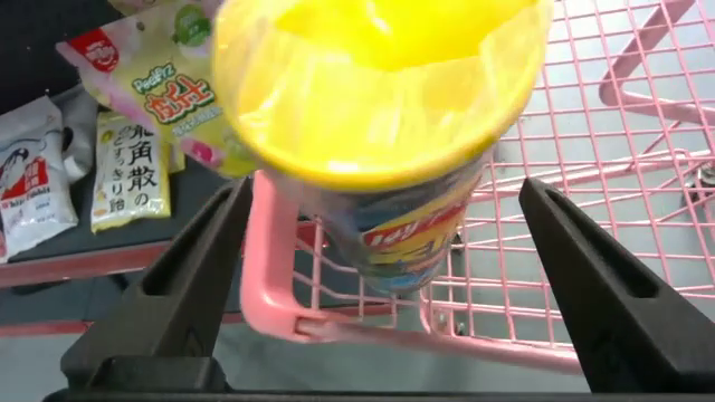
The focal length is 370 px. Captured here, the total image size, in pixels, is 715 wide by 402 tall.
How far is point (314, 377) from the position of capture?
0.858 metres

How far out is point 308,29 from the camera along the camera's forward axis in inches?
2.82

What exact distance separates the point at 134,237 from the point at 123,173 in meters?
0.088

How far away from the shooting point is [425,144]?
67mm

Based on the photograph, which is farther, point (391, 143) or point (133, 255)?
point (133, 255)

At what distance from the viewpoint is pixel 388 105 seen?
0.069 m

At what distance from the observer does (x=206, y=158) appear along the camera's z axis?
1.363ft

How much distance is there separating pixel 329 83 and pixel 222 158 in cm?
37.4

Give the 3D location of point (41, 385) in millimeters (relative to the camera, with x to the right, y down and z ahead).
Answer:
(-899, 535, 1062)

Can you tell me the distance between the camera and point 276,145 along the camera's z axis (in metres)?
0.070

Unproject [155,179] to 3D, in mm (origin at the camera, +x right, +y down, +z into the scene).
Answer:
(-262, -28, 485)

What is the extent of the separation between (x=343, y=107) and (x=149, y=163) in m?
0.502

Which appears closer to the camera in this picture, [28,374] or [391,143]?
[391,143]

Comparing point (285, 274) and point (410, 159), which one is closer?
point (410, 159)

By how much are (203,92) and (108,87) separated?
0.310 ft

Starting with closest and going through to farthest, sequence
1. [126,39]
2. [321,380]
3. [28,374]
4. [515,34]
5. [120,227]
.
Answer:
[515,34], [126,39], [120,227], [321,380], [28,374]

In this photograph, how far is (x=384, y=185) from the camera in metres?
0.069

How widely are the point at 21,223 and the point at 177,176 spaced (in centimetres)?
25.6

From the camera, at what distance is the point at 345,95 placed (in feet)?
0.231

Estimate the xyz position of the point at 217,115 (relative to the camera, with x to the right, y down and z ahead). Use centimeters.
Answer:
(-13.7, -8.4, 36.6)

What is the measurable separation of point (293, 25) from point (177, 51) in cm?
30.5

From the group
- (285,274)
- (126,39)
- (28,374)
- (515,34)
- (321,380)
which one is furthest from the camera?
(28,374)

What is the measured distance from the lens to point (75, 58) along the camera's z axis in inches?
13.45
